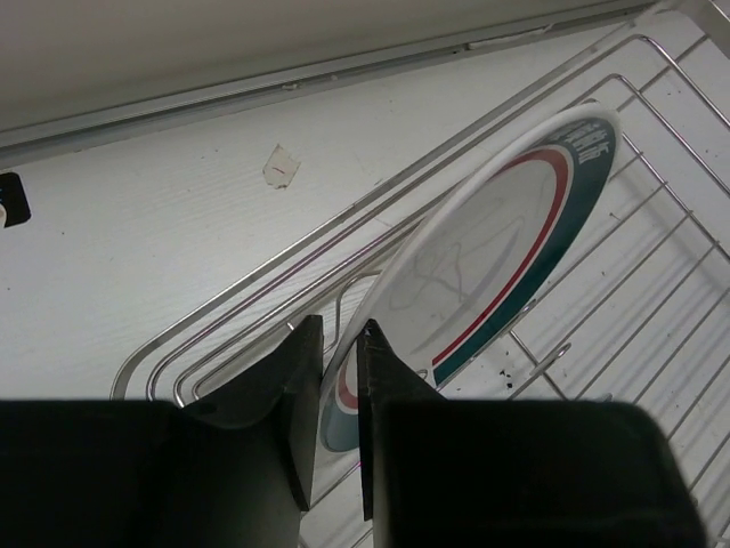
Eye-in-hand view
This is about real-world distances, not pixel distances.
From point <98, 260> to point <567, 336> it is 31.6 centimetres.
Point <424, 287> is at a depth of 17.9 centimetres.
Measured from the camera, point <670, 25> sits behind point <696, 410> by 11.4 centimetres.
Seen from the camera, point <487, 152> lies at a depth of 35.3 centimetres.
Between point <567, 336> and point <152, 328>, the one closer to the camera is point <152, 328>.
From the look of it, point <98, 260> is 26.9 centimetres from the camera.
